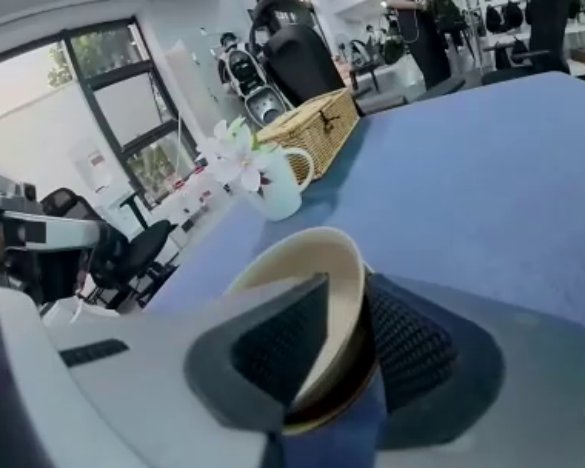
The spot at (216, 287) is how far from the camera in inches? About 11.7 inches.
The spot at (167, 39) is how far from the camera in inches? About 84.7 inches.
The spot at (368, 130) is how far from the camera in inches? About 17.5 inches.
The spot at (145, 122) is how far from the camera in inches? About 99.1 inches.
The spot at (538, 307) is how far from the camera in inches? About 4.0 inches.
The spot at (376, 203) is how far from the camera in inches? About 10.3 inches.
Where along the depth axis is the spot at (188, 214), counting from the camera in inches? About 103.7 inches.
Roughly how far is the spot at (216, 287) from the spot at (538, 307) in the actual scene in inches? About 12.2 inches.
